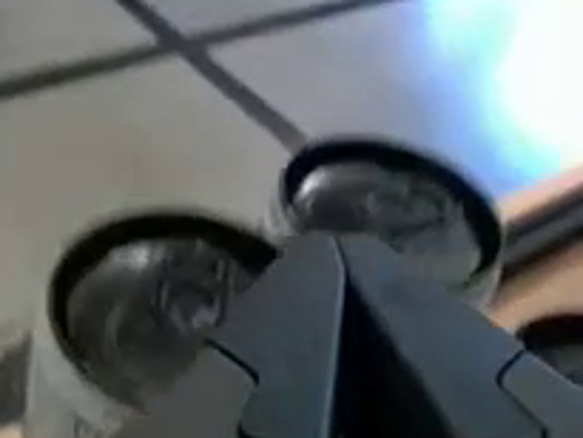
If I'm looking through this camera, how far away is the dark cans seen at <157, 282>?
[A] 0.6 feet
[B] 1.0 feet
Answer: [A] 0.6 feet
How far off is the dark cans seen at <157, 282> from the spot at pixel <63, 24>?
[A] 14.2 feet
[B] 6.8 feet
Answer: [B] 6.8 feet
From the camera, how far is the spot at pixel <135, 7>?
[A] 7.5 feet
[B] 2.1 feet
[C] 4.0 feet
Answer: [A] 7.5 feet
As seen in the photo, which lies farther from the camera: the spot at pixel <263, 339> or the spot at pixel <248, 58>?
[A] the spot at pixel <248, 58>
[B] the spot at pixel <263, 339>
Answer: [A] the spot at pixel <248, 58>
